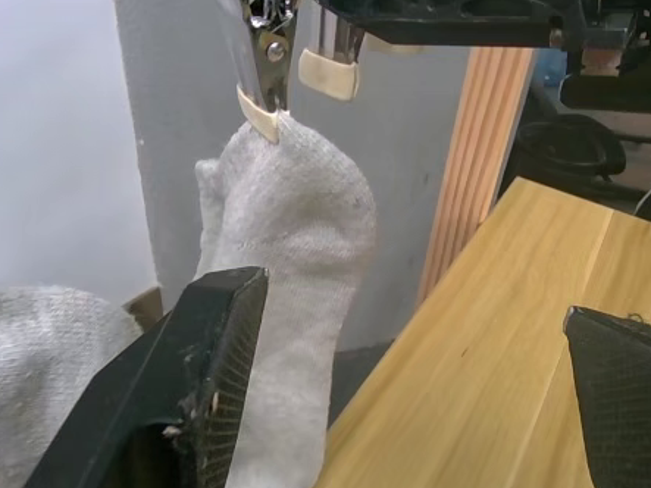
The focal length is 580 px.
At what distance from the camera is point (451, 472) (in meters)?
0.33

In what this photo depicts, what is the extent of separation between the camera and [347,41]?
6.36 inches

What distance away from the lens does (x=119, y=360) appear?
0.07 metres

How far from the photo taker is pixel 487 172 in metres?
0.57

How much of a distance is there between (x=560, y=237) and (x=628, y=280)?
0.08 m

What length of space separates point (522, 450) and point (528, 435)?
0.01m

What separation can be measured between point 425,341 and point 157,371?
36.7cm

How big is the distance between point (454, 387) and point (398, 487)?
84 mm

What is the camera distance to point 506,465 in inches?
12.91

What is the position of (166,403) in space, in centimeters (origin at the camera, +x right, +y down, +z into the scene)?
(-1.7, 1.7, 6.3)

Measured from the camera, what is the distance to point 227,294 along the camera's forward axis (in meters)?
0.08

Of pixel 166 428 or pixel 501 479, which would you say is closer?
pixel 166 428

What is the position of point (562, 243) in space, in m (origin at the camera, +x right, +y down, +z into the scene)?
(0.215, -0.001, 0.520)

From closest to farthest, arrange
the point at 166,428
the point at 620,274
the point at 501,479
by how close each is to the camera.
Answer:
1. the point at 166,428
2. the point at 501,479
3. the point at 620,274

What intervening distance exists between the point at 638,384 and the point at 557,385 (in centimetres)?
33.0

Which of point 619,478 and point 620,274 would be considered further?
point 620,274

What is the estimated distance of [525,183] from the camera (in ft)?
2.02

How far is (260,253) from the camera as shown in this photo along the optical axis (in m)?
0.20

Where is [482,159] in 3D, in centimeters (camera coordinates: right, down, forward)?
(15.2, -8.3, 56.6)

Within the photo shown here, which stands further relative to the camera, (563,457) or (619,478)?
(563,457)

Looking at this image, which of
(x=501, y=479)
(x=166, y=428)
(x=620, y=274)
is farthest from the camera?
(x=620, y=274)

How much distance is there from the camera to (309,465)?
268 mm

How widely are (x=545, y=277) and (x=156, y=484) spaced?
46.4cm
